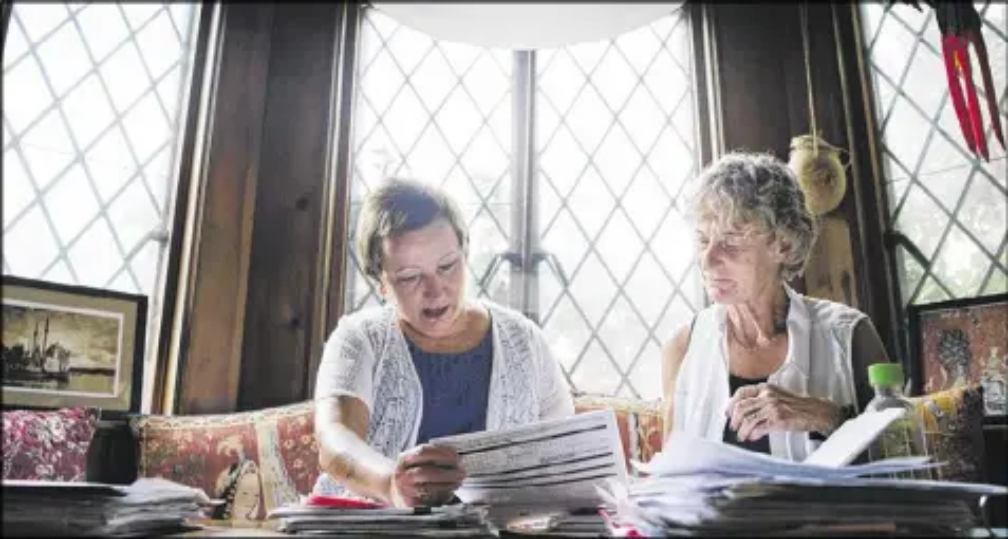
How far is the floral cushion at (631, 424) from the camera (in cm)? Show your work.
Edge pixels: (575, 411), (662, 411)
Physical span: about 20.8 cm
Span in the image = 662 - 575 = 87 px
Focal length: about 720 px
Depth = focal length * physical span / span in the image = 720 * 20.8 / 87 = 172.1 cm
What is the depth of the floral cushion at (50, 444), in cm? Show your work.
Edge pixels: (2, 438), (93, 438)
Physical span: about 18.6 cm
Span in the image = 93 - 2 = 91 px
Depth = focal length * physical span / span in the image = 720 * 18.6 / 91 = 147.2 cm
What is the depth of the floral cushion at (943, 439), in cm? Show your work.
Edge pixels: (951, 388), (951, 480)
Physical span: about 17.0 cm
Span in the image = 480 - 388 = 92 px
Depth = focal length * physical span / span in the image = 720 * 17.0 / 92 = 133.0 cm
